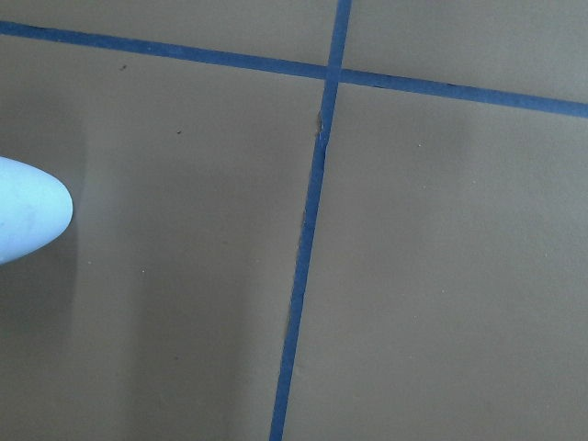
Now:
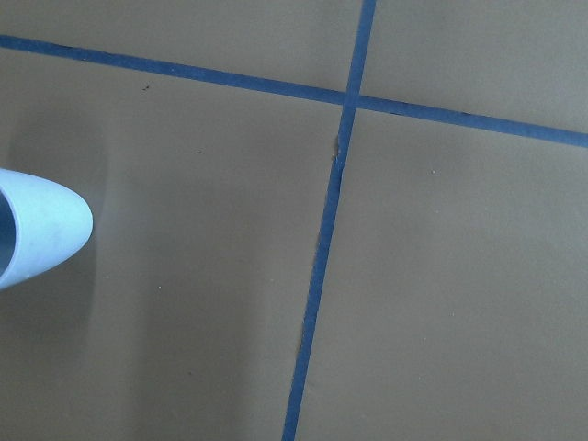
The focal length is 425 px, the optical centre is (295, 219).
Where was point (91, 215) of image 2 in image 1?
[70, 199]
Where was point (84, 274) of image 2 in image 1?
[66, 260]
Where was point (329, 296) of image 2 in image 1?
[316, 276]
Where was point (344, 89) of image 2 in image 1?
[325, 63]
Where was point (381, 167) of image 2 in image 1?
[366, 143]
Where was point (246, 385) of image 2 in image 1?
[234, 369]
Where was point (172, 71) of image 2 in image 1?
[148, 49]
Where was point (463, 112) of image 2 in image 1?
[448, 83]
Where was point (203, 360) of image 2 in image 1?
[190, 345]
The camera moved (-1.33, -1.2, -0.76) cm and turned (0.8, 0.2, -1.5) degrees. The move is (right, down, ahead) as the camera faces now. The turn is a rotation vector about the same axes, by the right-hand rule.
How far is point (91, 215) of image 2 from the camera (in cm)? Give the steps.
Match in image 1: (70, 199)
Lens distortion: small
Without the rotation = (70, 199) rotated by (-0.8, -0.2, 1.5) degrees = (69, 199)
Shift in x = 69 - 91 = -22 px
Pixels from centre = 69 - 295 = -226 px
Depth = (focal length * move right - pixels from centre * move ahead) / shift = (425 * (-1.33) - (-226) * (-0.76)) / (-22) = (-565.25 - 171.76) / (-22) = -737.01 / (-22) = 33.5 cm
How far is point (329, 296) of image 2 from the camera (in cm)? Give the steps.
Match in image 1: (316, 276)
Lens distortion: small
Without the rotation = (316, 276) rotated by (-0.8, -0.2, 1.5) degrees = (313, 283)
Shift in x = 313 - 329 = -16 px
Pixels from centre = 313 - 295 = 18 px
Depth = (focal length * move right - pixels from centre * move ahead) / shift = (425 * (-1.33) - 18 * (-0.76)) / (-16) = (-565.25 - (-13.68)) / (-16) = -551.57 / (-16) = 34.5 cm
